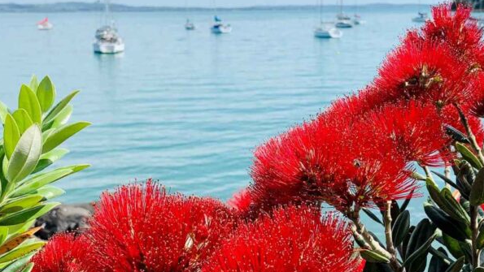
(1) Please report the distance between the lens and the rock near column 64, row 219.
(a) 10.7 ft
(b) 3.2 ft
(c) 5.8 ft
Solution: a
(2) Guess the length of the green leaf near column 25, row 155.
Solution: 0.2 ft
(3) Quick one: depth of the green leaf near column 25, row 155?
(a) 3.3 ft
(b) 1.7 ft
Solution: b
